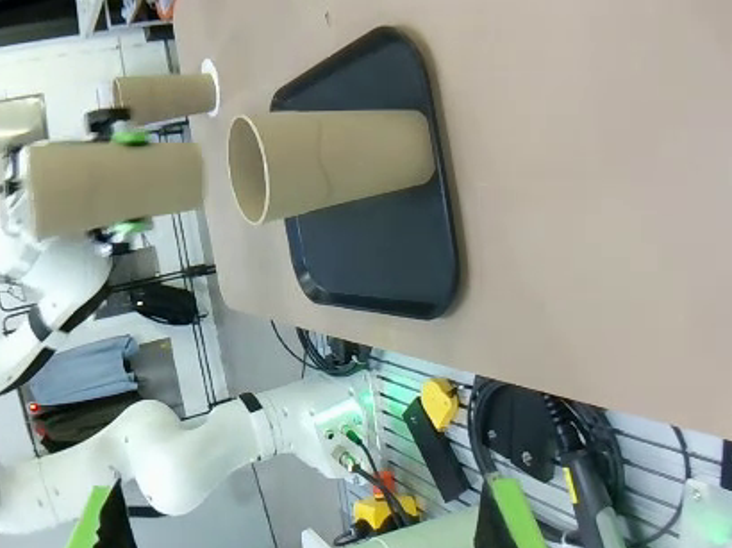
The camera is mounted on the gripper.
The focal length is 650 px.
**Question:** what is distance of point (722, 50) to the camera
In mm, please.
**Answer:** 297mm

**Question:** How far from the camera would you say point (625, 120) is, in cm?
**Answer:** 36.7cm

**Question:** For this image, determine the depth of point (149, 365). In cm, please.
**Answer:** 427.2cm

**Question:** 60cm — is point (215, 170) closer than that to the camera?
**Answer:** no

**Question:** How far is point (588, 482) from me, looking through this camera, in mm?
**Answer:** 586mm

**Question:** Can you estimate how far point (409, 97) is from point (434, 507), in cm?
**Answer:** 64.0cm

